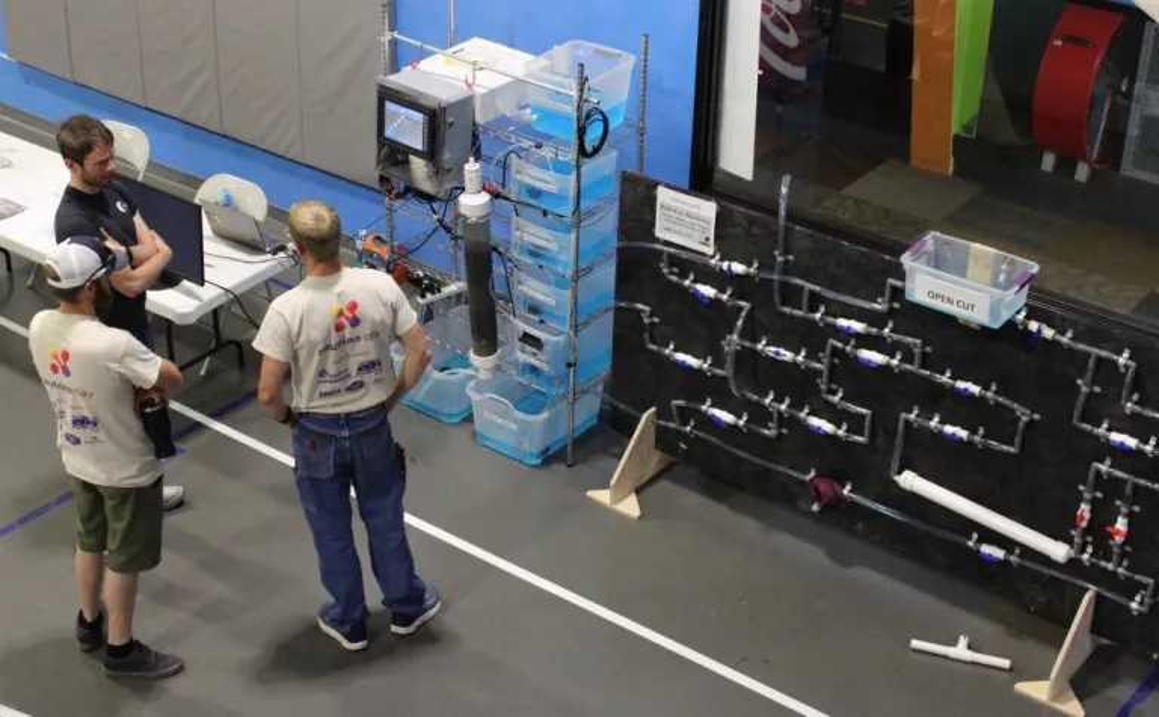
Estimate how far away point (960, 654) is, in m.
4.984
